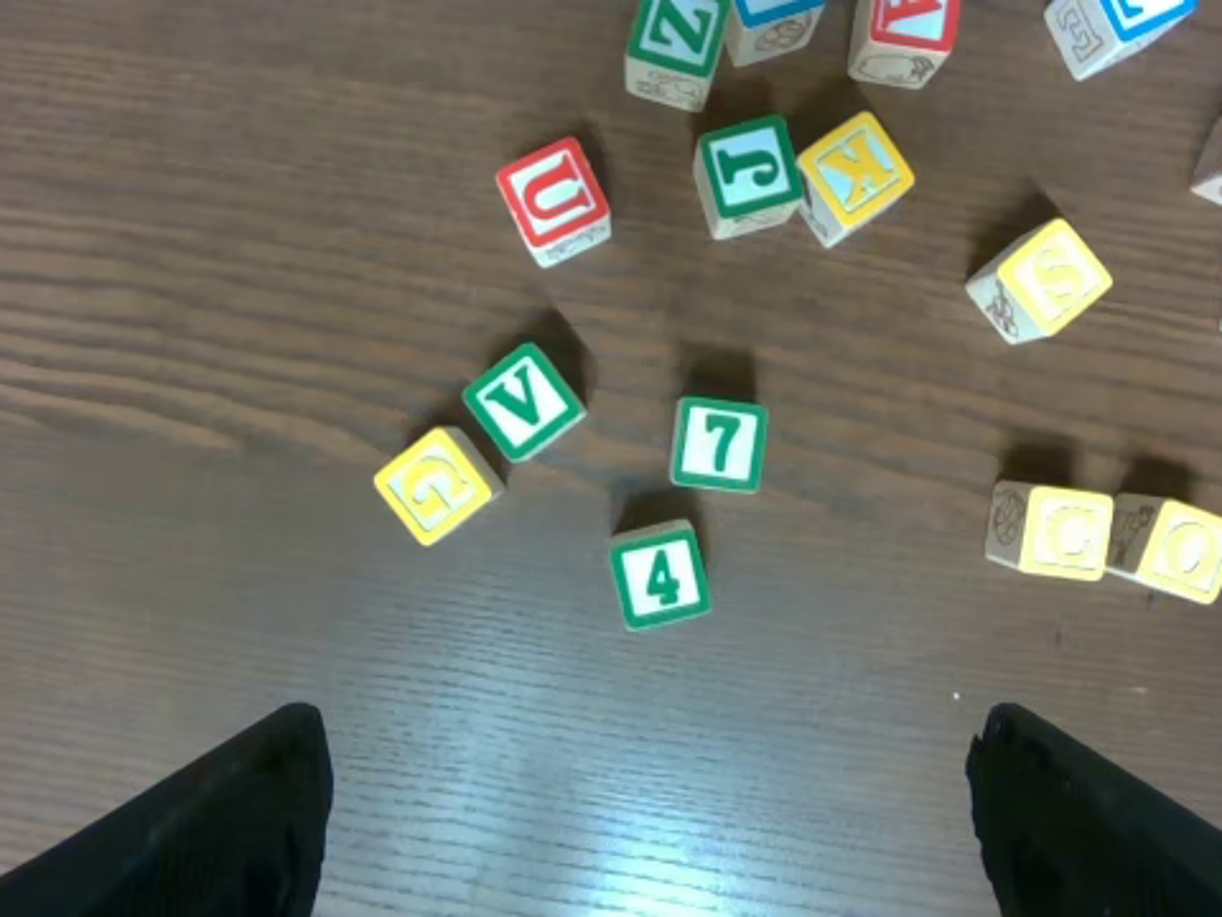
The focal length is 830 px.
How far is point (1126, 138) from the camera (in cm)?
30.9
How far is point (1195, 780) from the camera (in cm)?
31.6
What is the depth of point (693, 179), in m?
0.308
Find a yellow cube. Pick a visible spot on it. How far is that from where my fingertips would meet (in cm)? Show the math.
Where the fingertips would meet: pixel (636, 752), depth ≈ 9.5 cm
Yellow cube: pixel (439, 482), depth ≈ 28.0 cm
Ahead = object depth − fingertip depth = 28.0 − 9.5 = 18.5 cm
Right of the fingertips ≈ -6.8 cm
Down from the fingertips ≈ -2.6 cm
Straight-line distance = √(ahead² + right² + down²) = √(18.5² + (-6.8)² + (-2.6)²) = 19.9 cm
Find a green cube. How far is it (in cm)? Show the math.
Position in the image: (523, 403)
Edges: (486, 431), (561, 375)
Size in pixels = √((561 − 486)² + (431 − 375)²) = 94 px
Actual size ≈ 3.2 cm
Distance from the camera = focal length × actual size / size in pixels = 830 × 3.2 / 94 = 28.3 cm
